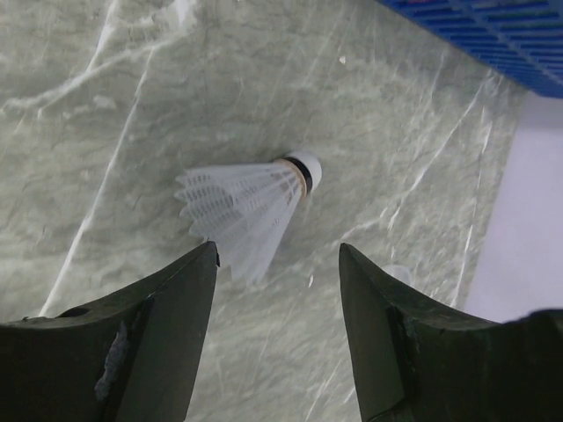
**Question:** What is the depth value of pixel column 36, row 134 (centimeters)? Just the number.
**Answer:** 14.1

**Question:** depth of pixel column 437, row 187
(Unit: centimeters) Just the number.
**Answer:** 31.9

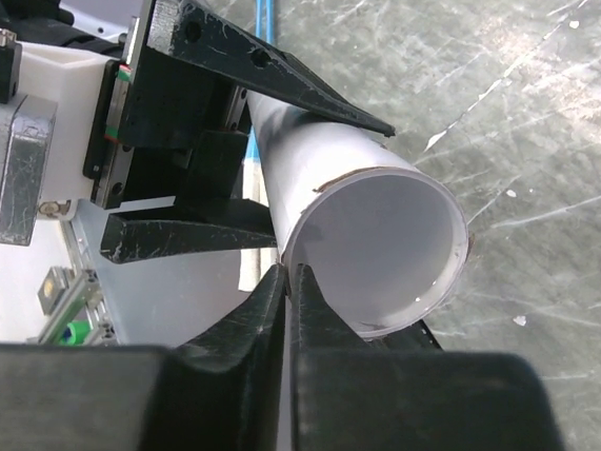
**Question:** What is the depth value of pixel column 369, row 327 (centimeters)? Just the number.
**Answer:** 16.2

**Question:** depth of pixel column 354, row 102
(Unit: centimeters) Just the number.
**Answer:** 45.4

